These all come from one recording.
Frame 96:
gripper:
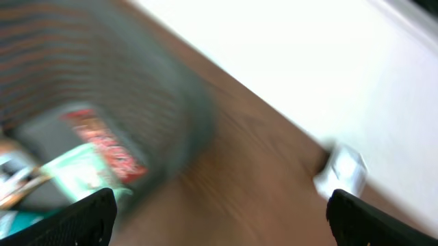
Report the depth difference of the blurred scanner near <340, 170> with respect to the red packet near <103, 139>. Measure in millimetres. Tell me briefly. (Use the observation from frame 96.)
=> The blurred scanner near <340, 170> is farther by 116 mm.
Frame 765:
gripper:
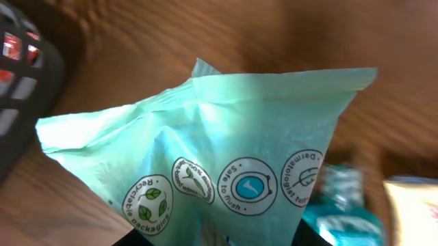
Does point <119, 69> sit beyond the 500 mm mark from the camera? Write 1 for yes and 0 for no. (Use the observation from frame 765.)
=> 0
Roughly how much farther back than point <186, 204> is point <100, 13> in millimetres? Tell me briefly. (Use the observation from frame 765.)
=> Roughly 177 mm.
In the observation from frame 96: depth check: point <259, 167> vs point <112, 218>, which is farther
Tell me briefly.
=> Point <259, 167> is deeper.
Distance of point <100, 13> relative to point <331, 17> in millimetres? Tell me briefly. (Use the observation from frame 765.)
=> Roughly 257 mm.
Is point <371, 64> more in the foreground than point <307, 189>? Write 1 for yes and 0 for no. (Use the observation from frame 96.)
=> 1
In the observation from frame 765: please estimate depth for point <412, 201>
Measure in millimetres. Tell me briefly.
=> It's 197 mm away.
